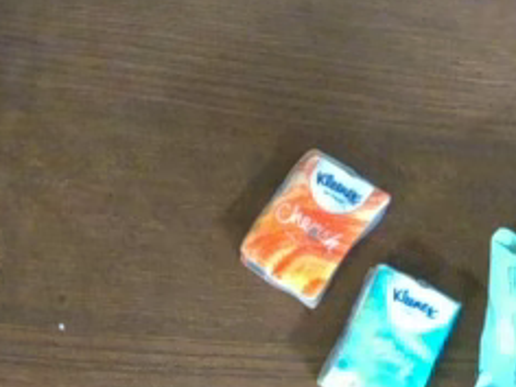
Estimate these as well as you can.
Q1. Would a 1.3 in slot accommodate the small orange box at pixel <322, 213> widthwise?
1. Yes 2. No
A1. 2

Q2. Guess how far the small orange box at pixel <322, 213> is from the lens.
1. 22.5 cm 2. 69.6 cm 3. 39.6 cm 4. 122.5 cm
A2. 3

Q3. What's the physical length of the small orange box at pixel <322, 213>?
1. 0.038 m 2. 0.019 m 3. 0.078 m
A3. 3

